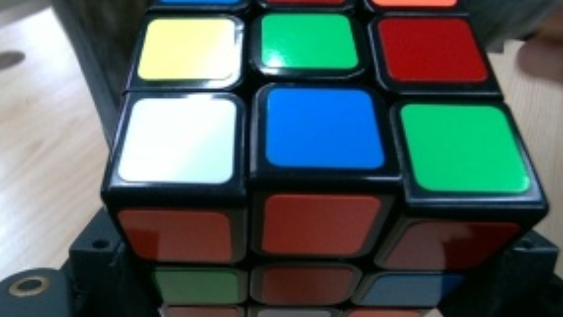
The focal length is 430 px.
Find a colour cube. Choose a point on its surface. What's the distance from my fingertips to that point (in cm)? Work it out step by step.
Where the fingertips would meet: at (282, 225), depth ≈ 11.4 cm
Colour cube: at (323, 186), depth ≈ 5.6 cm
Forward = object depth - fingertip depth = 5.6 - 11.4 = -5.8 cm
Right of the fingertips ≈ 0.1 cm
Down from the fingertips ≈ -0.9 cm
Straight-line distance = √(forward² + right² + down²) = √((-5.8)² + 0.1² + (-0.9)²) = 5.9 cm
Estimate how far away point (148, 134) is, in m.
0.061
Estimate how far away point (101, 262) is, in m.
0.069
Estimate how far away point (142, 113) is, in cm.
6.3
